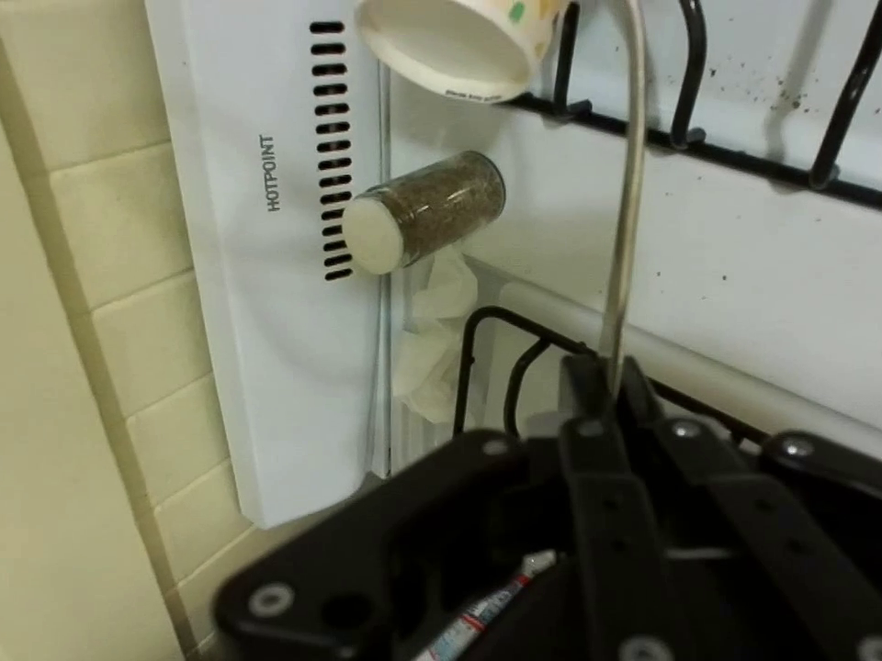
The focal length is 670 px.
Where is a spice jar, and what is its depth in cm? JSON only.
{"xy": [433, 207], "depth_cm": 33.1}
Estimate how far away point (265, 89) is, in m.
0.347
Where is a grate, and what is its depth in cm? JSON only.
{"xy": [753, 164], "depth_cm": 29.7}
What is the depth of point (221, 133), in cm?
35.0
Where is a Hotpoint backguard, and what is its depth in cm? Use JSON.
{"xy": [277, 293], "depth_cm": 41.5}
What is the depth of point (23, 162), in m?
0.325
